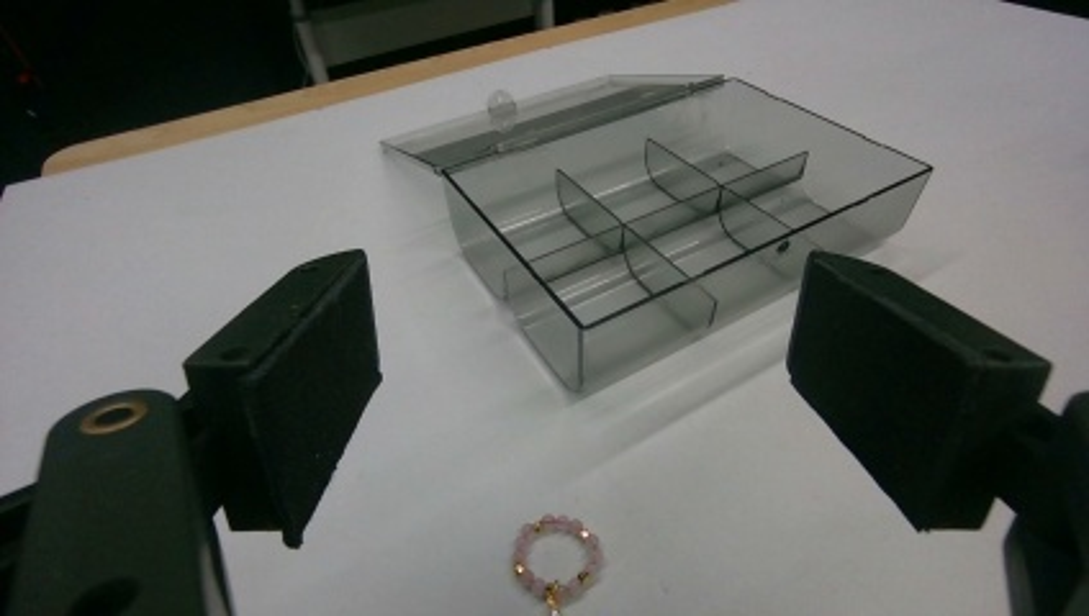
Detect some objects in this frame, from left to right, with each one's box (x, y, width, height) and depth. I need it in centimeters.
1. clear plastic compartment box: [383, 77, 549, 313], 25.9 cm
2. pink bead bracelet: [514, 516, 90, 100], 16.7 cm

